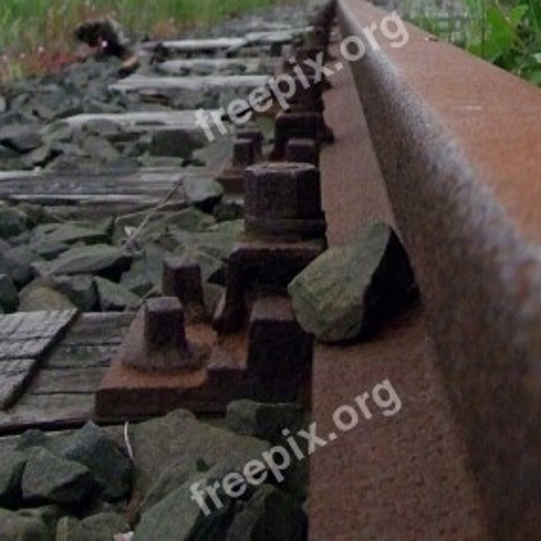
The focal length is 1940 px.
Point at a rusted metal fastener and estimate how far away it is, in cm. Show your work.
Pixel: (273, 237)
Endpoints: (229, 331), (305, 163)
Span in the image = sqrt((305 - 229)^2 + (331 - 163)^2) = 184 px
True span ≈ 10.3 cm
Distance from the camera = focal length * true span / span in the image = 1940 * 10.3 / 184 = 108.6 cm
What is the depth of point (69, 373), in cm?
109.1
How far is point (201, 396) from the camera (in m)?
1.065
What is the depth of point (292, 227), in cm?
108.0
